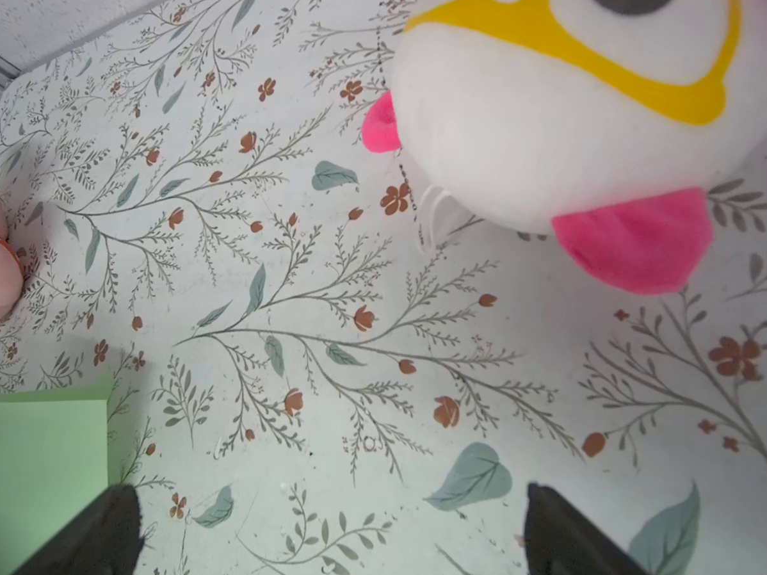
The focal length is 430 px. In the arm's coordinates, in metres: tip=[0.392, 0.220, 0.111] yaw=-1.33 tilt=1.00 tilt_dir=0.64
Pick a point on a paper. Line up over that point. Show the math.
Paper: at (34, 470)
Where the gripper would land: (454, 493)
Gap right in the image ≈ -0.230 m
Gap up in the image ≈ 0.008 m
Image right, in the arm's axes = (cos(yaw), sin(yaw)) = (cos(-1.33), sin(-1.33)) = (0.238, -0.971)
Image up, in the arm's axes = (-sin(yaw), cos(yaw)) = (0.971, 0.238)
Move = gap right × image right + gap up × image up = -0.230 × (0.238, -0.971) + 0.008 × (0.971, 0.238) = (-0.047, 0.225) m
Goal = tip + move = (0.392, 0.220) + (-0.047, 0.225) = (0.345, 0.445) m
Distance to move = √((-0.047)² + 0.225²) = 0.230 m
Lined up before moving (within 0.02 m)? 0.230 ≥ 0.02, so no
